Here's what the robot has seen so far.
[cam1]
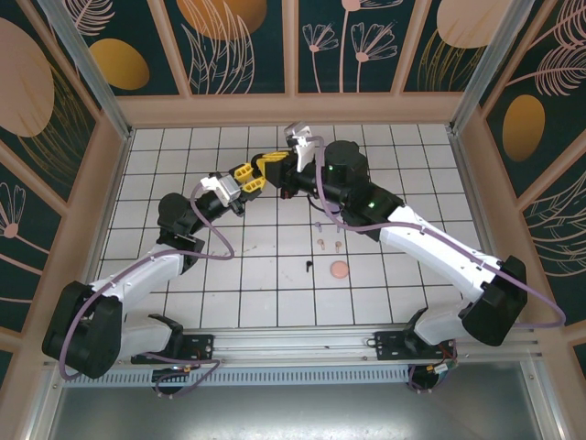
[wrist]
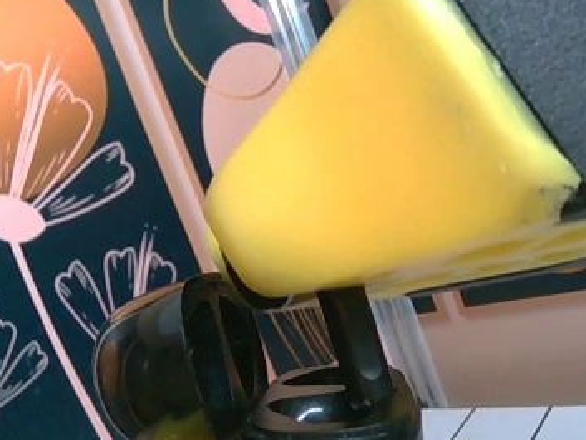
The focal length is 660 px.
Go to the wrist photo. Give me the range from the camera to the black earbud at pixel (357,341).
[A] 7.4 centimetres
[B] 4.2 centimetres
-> A
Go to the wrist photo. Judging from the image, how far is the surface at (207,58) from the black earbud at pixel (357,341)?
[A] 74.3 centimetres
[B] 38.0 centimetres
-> A
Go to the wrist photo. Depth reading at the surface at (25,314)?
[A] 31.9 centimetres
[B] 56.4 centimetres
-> B
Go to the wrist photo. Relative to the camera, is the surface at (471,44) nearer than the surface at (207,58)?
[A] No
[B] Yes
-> B
